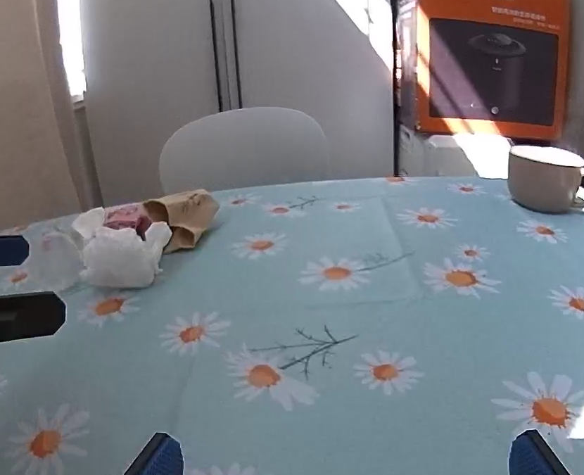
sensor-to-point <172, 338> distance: 30.5cm
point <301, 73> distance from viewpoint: 125.8cm
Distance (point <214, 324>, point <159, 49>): 119.0cm
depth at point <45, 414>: 23.9cm
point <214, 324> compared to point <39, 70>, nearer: point <214, 324>
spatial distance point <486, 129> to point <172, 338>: 102.2cm
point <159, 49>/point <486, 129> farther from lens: point <159, 49>
